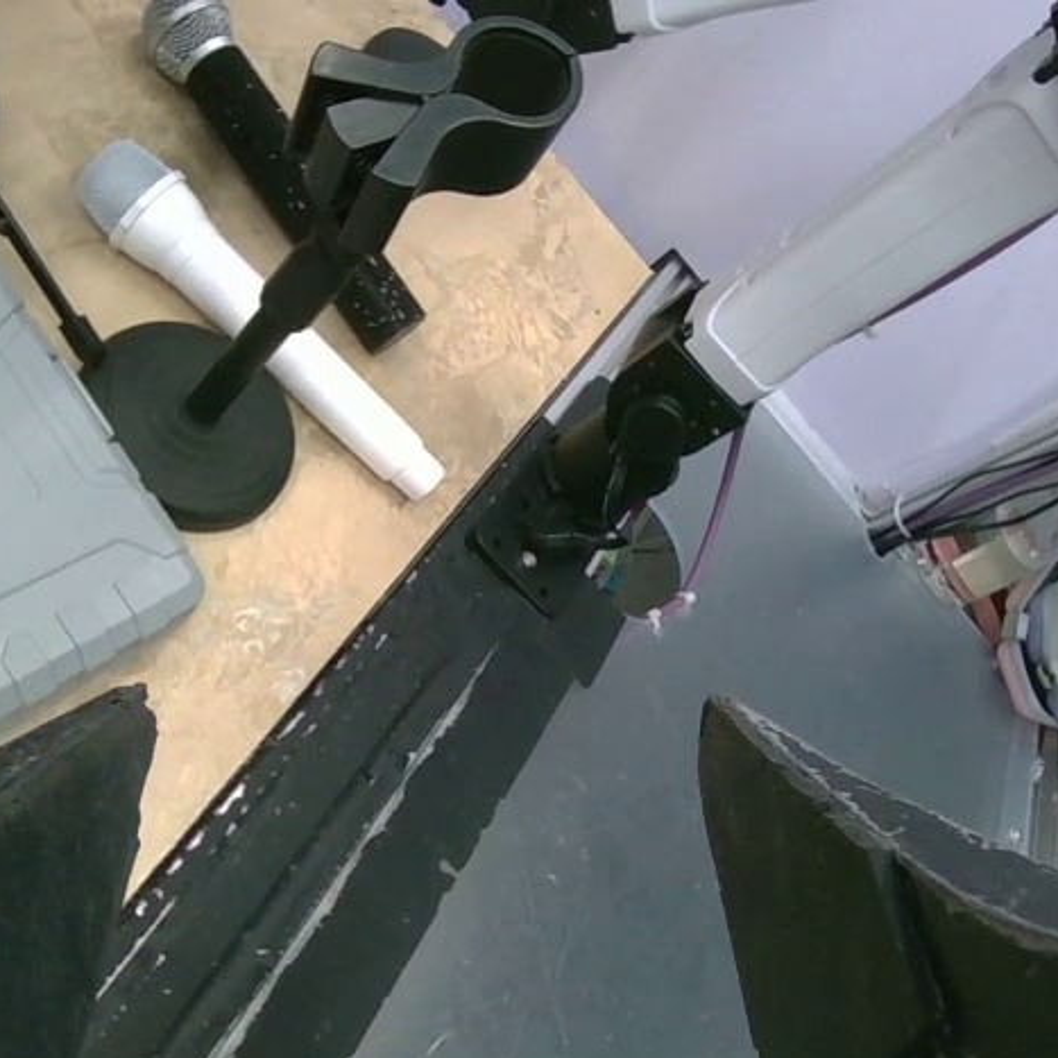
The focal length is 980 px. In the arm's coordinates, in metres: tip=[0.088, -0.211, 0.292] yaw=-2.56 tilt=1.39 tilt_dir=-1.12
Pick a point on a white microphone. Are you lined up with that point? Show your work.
White microphone: pixel (141, 202)
Spot straight below the gripper: (17, 931)
Gap right in the image ~ -0.022 m (measured parallel to the ground, though from here the point appears right of the landing spot)
Gap up in the image ~ 0.317 m
Image right, in the arm's axes = (cos(yaw), sin(yaw)) = (cos(-2.56), sin(-2.56)) = (-0.836, -0.549)
Image up, in the arm's axes = (-sin(yaw), cos(yaw)) = (0.549, -0.836)
Move = gap right * image right + gap up * image up = -0.022 * (-0.836, -0.549) + 0.317 * (0.549, -0.836) = (0.192, -0.253) m
Goal = tip + move = (0.088, -0.211) + (0.192, -0.253) = (0.280, -0.464) m
Distance to move = sqrt(0.192**2 + (-0.253)**2) = 0.318 m
Lined up (within 0.02 m)? 0.318 >= 0.02, so no
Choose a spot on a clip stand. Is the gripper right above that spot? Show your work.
Clip stand: pixel (440, 123)
Spot straight below the gripper: (17, 931)
Gap right in the image ~ 0.028 m
Gap up in the image ~ 0.208 m
Image right, in the arm's axes = (cos(yaw), sin(yaw)) = (cos(-2.56), sin(-2.56)) = (-0.836, -0.549)
Image up, in the arm's axes = (-sin(yaw), cos(yaw)) = (0.549, -0.836)
Move = gap right * image right + gap up * image up = 0.028 * (-0.836, -0.549) + 0.208 * (0.549, -0.836) = (0.091, -0.189) m
Goal = tip + move = (0.088, -0.211) + (0.091, -0.189) = (0.179, -0.400) m
Distance to move = sqrt(0.091**2 + (-0.189)**2) = 0.210 m
Lined up (within 0.02 m)? 0.210 >= 0.02, so no
